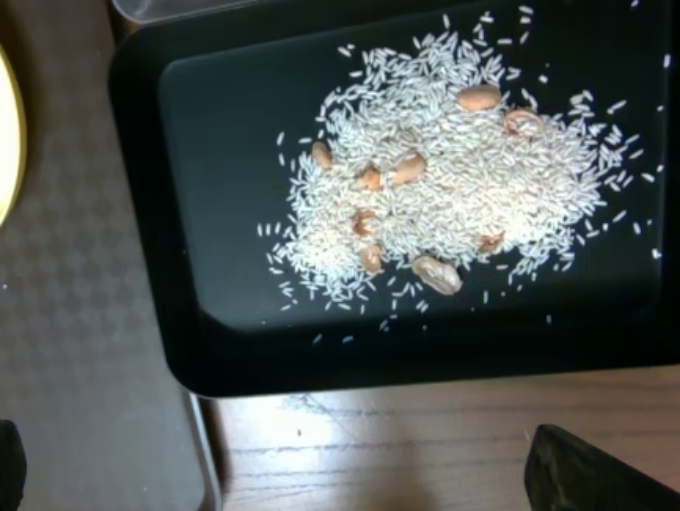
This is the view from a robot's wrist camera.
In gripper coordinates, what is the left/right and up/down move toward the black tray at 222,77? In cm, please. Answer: 2.6 cm to the left and 5.7 cm up
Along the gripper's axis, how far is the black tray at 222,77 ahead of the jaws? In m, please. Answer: 0.214 m
